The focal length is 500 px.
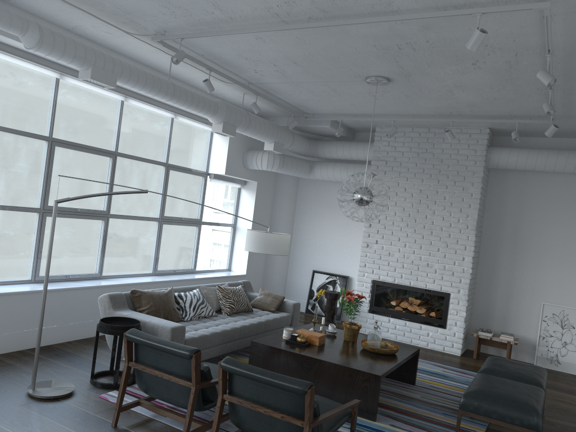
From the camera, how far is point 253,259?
8565 mm

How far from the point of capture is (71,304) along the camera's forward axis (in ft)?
17.8

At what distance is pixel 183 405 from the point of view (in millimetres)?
3448

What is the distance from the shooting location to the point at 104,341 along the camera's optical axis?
557 cm

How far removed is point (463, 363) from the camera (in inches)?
260

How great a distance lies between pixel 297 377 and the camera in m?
4.57

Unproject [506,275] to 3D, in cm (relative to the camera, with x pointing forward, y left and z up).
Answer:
(730, -320, -88)

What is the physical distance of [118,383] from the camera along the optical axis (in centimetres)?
439

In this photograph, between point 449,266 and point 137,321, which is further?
point 449,266

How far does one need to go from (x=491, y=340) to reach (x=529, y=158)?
2.57 meters

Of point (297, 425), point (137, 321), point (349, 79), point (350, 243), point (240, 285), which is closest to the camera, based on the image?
point (297, 425)

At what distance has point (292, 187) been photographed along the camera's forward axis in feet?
29.3

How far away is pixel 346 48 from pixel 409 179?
3.35 meters

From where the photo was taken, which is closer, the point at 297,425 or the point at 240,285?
the point at 297,425

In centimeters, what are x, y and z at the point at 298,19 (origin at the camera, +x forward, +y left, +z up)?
(402, -8, 158)

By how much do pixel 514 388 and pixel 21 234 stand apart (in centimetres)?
1893

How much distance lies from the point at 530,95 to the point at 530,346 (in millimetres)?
3730

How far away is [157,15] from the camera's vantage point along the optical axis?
4310 mm

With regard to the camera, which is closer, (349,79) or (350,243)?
(349,79)

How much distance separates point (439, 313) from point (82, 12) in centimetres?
580

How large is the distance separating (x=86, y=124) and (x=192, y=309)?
1883cm

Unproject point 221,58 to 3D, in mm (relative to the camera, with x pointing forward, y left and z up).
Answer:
(5305, 709, 1678)

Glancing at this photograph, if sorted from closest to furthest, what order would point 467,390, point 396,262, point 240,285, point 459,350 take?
point 467,390, point 240,285, point 459,350, point 396,262
